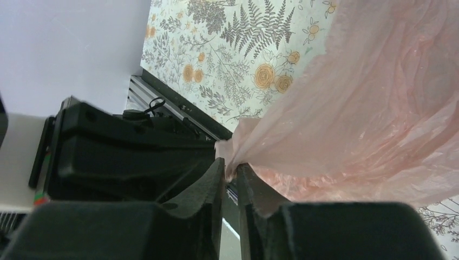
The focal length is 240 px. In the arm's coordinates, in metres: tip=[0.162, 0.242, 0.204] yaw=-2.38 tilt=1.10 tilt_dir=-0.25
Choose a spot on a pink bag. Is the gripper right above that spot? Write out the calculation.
Pink bag: pixel (353, 140)
Going straight down, the gripper lands at: (348, 145)
Error right in the picture: about 0.020 m
Error up in the picture: about 0.009 m
Picture right, in the arm's axes = (cos(yaw), sin(yaw)) = (cos(-2.38), sin(-2.38)) = (-0.724, -0.690)
Picture up, in the arm's axes = (-sin(yaw), cos(yaw)) = (0.690, -0.724)
Move = error right * picture right + error up * picture up = 0.020 * (-0.724, -0.690) + 0.009 * (0.690, -0.724) = (-0.008, -0.020) m
New position = tip + move = (0.162, 0.242) + (-0.008, -0.020) = (0.154, 0.222) m
Length of the move = sqrt((-0.008)^2 + (-0.020)^2) = 0.022 m
Lined up (within 0.02 m)? 0.022 >= 0.02, so no
